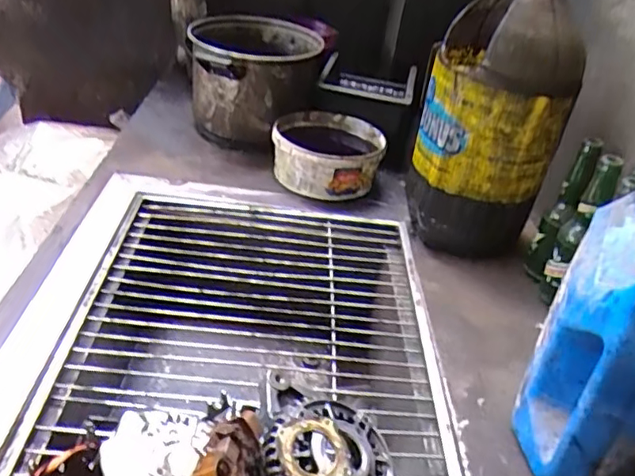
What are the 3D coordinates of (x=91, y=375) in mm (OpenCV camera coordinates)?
(-242, 148, 606)

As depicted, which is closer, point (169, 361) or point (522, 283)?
point (169, 361)

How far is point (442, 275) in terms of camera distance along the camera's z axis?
0.815 m

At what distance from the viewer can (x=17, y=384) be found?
0.854 metres

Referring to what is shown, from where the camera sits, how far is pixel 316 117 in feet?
3.398

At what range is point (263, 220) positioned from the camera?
0.870m

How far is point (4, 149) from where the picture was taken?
1.229 metres

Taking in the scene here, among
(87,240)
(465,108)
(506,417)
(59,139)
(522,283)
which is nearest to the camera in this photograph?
(506,417)

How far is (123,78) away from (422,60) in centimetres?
75.8

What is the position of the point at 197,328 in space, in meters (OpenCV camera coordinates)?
(-0.146, 0.111, 0.690)

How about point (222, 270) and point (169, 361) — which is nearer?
point (169, 361)

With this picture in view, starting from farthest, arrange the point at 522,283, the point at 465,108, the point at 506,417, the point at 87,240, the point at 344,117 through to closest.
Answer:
the point at 344,117, the point at 87,240, the point at 522,283, the point at 465,108, the point at 506,417

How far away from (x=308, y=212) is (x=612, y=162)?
1.443 feet

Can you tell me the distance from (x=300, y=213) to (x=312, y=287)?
17.4cm

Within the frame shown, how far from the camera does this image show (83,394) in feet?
1.924

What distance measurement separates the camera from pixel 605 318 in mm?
447

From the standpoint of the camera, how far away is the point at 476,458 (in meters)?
0.573

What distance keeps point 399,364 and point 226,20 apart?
0.750 metres

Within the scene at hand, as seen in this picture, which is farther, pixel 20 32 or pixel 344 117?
pixel 20 32

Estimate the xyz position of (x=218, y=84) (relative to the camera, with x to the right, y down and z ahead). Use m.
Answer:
(-0.171, -0.267, 0.980)

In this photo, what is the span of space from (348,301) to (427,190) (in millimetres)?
198

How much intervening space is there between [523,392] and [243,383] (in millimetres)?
296

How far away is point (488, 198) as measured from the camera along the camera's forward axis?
78.1cm
